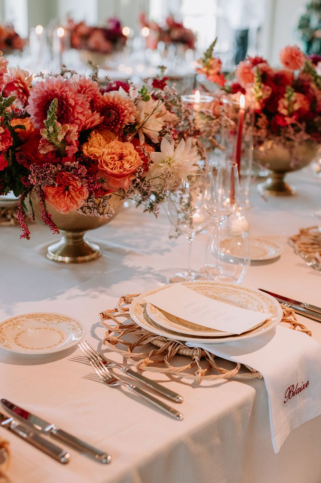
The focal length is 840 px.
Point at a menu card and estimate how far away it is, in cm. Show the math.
Position in the image: (205, 309)
Opposite edges: (145, 297), (261, 323)
Apparent span = sqrt((261 - 145)^2 + (323 - 297)^2) = 119 px
Actual span ≈ 19.9 cm
Distance from the camera = focal length * actual span / apparent span = 840 * 19.9 / 119 = 140.5 cm
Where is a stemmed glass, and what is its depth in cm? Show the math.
Position in the image: (219, 230)
Opposite edges: (225, 161), (225, 280)
Apparent span = 280 - 161 = 119 px
Actual span ≈ 23.7 cm
Distance from the camera = focal length * actual span / apparent span = 840 * 23.7 / 119 = 167.3 cm
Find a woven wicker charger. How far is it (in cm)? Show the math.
Position in the image: (171, 347)
Opposite edges: (105, 337), (310, 334)
Apparent span = sqrt((310 - 105)^2 + (337 - 334)^2) = 205 px
Actual span ≈ 32.8 cm
Distance from the camera = focal length * actual span / apparent span = 840 * 32.8 / 205 = 134.4 cm
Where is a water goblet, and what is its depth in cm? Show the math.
Position in the image: (190, 212)
Opposite edges: (181, 280), (196, 173)
Apparent span = sqrt((196 - 181)^2 + (280 - 173)^2) = 108 px
Actual span ≈ 21.3 cm
Distance from the camera = focal length * actual span / apparent span = 840 * 21.3 / 108 = 165.7 cm
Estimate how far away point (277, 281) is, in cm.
169.5
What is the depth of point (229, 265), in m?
1.640
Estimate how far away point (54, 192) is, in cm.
154.8
